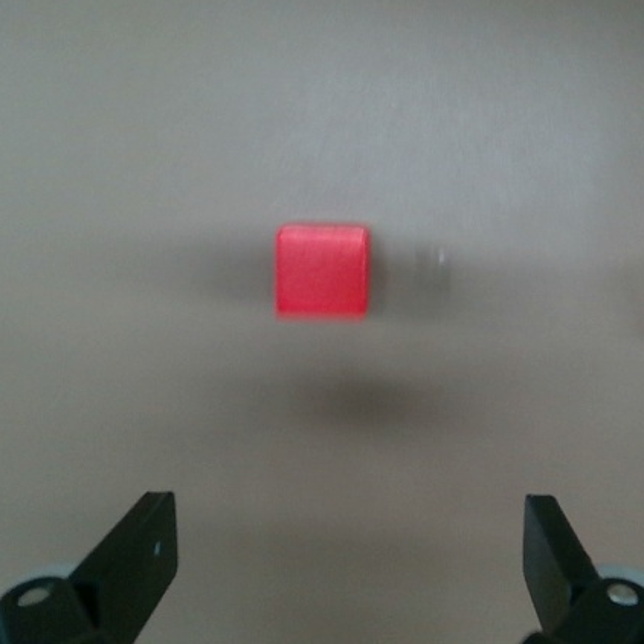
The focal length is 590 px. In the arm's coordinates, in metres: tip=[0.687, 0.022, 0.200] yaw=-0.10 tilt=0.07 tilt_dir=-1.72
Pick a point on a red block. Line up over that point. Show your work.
Red block: pixel (321, 258)
Where the gripper would land: (374, 331)
Error right in the picture ≈ -0.028 m
Error up in the picture ≈ 0.049 m
Picture right, in the arm's axes = (cos(yaw), sin(yaw)) = (cos(-0.10), sin(-0.10)) = (0.995, -0.100)
Picture up, in the arm's axes = (-sin(yaw), cos(yaw)) = (0.100, 0.995)
Move = error right * picture right + error up * picture up = -0.028 * (0.995, -0.100) + 0.049 * (0.100, 0.995) = (-0.023, 0.052) m
Target = tip + move = (0.687, 0.022) + (-0.023, 0.052) = (0.664, 0.074) m
Distance to move = sqrt((-0.023)^2 + 0.052^2) = 0.057 m
Lined up already (within 0.02 m)? 0.057 >= 0.02, so no
